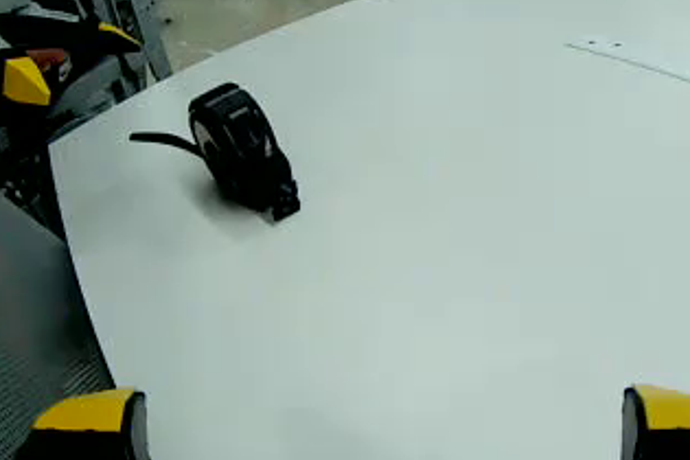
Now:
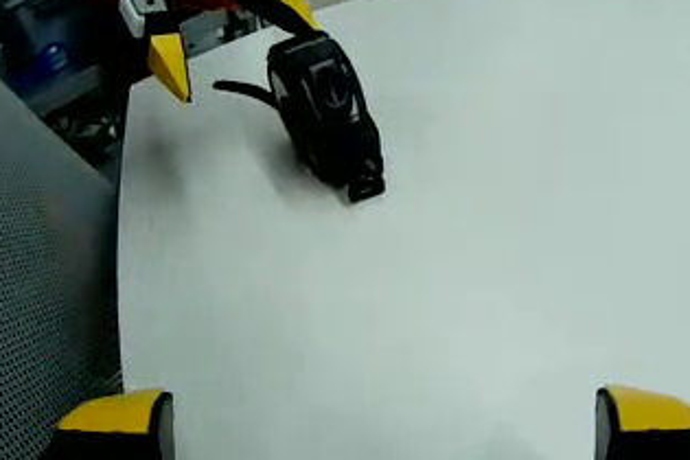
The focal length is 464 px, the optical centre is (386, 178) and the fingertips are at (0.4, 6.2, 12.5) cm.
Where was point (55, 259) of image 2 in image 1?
[19, 309]
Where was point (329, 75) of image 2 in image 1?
[246, 120]
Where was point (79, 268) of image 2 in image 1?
[43, 316]
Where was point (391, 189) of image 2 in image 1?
[305, 207]
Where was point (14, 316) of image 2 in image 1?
out of view
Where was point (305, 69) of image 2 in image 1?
[225, 117]
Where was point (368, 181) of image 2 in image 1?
[286, 201]
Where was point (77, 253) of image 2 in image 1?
[38, 301]
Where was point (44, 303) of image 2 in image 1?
[18, 351]
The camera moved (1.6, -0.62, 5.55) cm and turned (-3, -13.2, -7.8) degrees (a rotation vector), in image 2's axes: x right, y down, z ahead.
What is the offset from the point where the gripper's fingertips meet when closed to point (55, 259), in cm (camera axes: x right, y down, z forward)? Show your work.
Same point in image 1: (19, 309)
Lens distortion: too large to triangulate
Depth by eye ≈ 23.5 cm
Right of the camera ≈ -20.8 cm
Down from the camera ≈ 5.1 cm
Offset = (right, down, depth) - fingertips = (-20.8, 5.1, 23.5) - (0.4, 6.2, 12.5) = (-21.2, -1.1, 11.0) cm
Between the fingers? no
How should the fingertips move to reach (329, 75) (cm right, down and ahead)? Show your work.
Same point in image 1: (246, 120)
Lens distortion: too large to triangulate
Depth by eye ≈ 26.4 cm
Right of the camera ≈ -3.3 cm
Down from the camera ≈ -6.0 cm
Offset = (right, down, depth) - fingertips = (-3.3, -6.0, 26.4) - (0.4, 6.2, 12.5) = (-3.7, -12.2, 13.9) cm
Between the fingers? no
